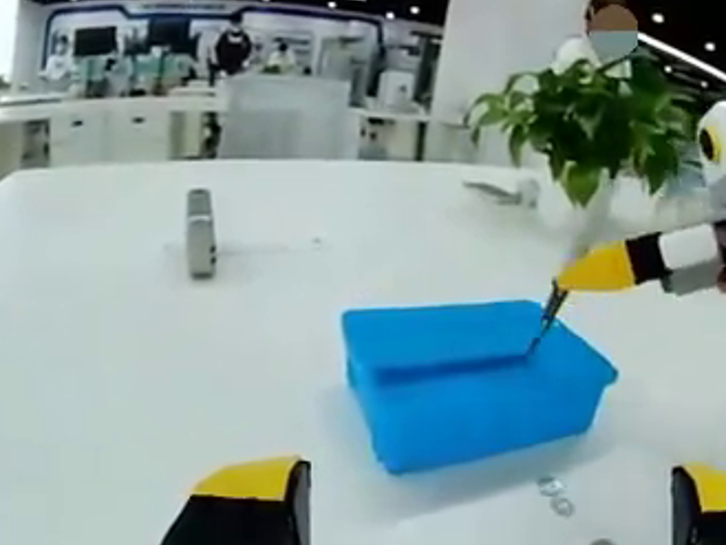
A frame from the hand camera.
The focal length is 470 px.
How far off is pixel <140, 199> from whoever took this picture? about 74.5 centimetres
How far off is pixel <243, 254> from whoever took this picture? about 56.4 centimetres
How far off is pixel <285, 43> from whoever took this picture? about 465.3 centimetres
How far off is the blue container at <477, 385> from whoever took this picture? about 34.8 centimetres
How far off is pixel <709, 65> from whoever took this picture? about 342.0 centimetres
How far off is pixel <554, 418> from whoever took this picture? about 27.8 centimetres
